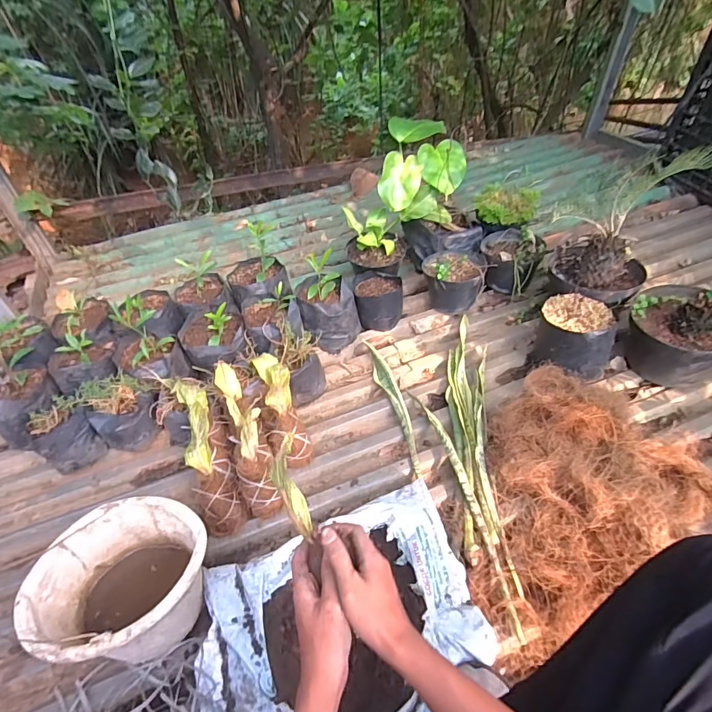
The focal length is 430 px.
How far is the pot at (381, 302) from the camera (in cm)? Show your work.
Edge pixels: (378, 273), (378, 331)
Actual size ~ 16.2 cm
Size in the image = 331 - 273 = 58 px
Depth = focal length * actual size / size in the image = 430 * 16.2 / 58 = 120.1 cm
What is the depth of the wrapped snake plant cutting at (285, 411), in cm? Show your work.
Edge pixels: (262, 353), (297, 468)
Actual size ~ 25.2 cm
Size in the image = sqrt((297 - 262)**2 + (468 - 353)**2) = 120 px
Depth = focal length * actual size / size in the image = 430 * 25.2 / 120 = 90.3 cm
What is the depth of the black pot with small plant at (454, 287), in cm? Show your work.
Edge pixels: (454, 251), (454, 315)
Actual size ~ 17.9 cm
Size in the image = 315 - 251 = 64 px
Depth = focal length * actual size / size in the image = 430 * 17.9 / 64 = 120.3 cm
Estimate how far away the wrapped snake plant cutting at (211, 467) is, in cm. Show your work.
Edge pixels: (187, 378), (227, 536)
Actual size ~ 31.9 cm
Size in the image = sqrt((227 - 187)**2 + (536 - 378)**2) = 163 px
Depth = focal length * actual size / size in the image = 430 * 31.9 / 163 = 84.2 cm
